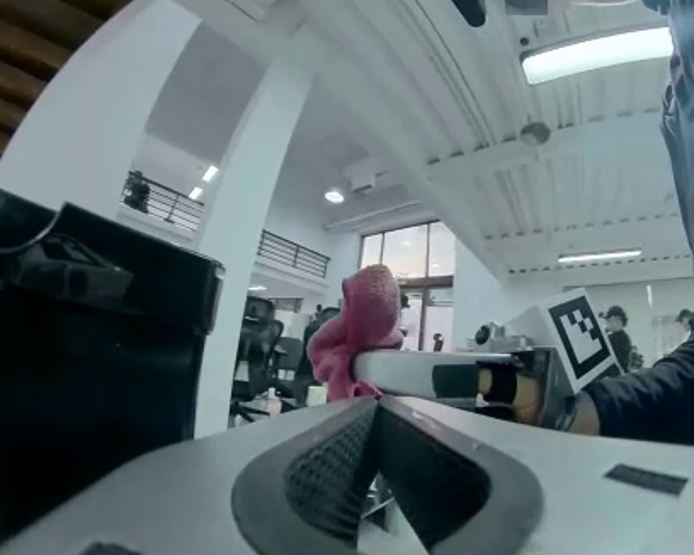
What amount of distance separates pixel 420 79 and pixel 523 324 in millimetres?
1991

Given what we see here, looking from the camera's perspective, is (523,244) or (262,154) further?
(523,244)

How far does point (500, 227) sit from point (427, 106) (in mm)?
2297

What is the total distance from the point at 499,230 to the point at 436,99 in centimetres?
241.4

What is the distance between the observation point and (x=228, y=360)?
917 millimetres

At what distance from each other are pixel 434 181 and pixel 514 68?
1.312 meters

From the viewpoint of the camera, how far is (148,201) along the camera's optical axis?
5.510 meters

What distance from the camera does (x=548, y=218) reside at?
8.959 feet

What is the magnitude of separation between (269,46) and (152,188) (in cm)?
624.2

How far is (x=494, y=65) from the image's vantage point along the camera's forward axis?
4.004 ft

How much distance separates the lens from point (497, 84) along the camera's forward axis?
1345 mm

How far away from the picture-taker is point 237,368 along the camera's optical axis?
1.976 metres

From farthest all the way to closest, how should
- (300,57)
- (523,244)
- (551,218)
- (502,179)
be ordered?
(523,244) > (551,218) > (502,179) > (300,57)

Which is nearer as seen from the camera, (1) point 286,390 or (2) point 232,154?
(2) point 232,154

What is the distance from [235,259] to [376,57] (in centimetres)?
159.4

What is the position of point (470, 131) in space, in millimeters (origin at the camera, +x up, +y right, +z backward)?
(1244, 1027, -1844)

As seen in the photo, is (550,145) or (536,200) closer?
(550,145)

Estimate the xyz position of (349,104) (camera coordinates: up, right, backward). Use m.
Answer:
(1.181, -0.003, -1.554)

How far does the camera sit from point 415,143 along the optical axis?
2121mm

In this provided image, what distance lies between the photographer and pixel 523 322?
17.3 centimetres

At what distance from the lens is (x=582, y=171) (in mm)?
1804

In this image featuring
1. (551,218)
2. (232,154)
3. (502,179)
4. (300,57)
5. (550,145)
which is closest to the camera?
(232,154)

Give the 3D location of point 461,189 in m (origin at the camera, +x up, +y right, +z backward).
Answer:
(1.001, 1.292, -2.640)
